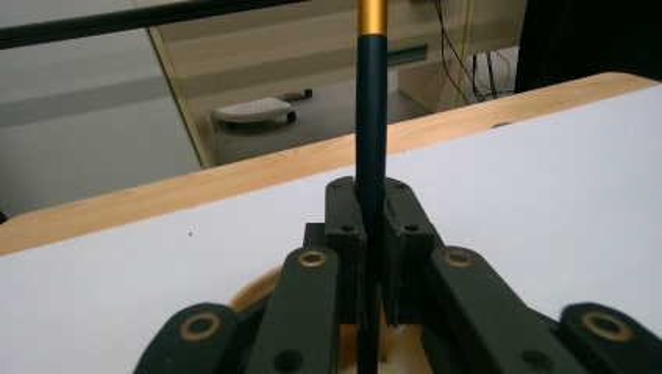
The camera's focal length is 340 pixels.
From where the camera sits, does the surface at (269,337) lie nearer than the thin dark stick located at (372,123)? Yes.
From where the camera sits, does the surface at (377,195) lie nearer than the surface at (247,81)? Yes.
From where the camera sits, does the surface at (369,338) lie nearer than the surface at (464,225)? Yes.
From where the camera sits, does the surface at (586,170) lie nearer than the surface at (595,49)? Yes.
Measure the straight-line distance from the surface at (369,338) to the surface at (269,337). 53 mm.
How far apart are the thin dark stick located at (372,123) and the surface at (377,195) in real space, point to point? 17 mm.
